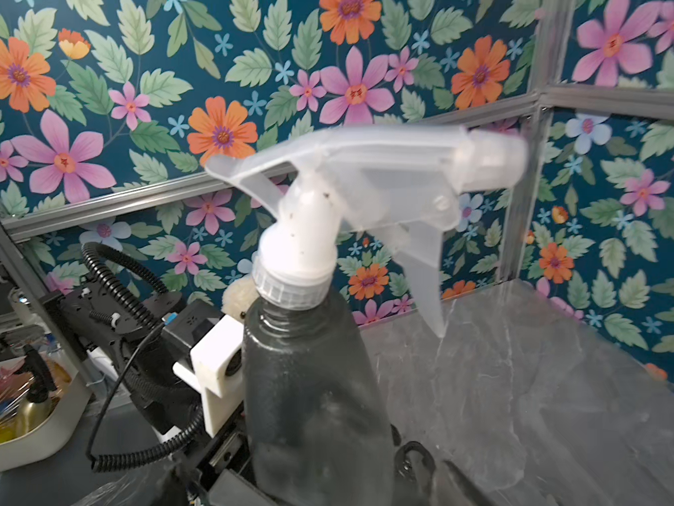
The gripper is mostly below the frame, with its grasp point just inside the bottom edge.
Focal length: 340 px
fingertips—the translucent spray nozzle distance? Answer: Around 8.4 centimeters
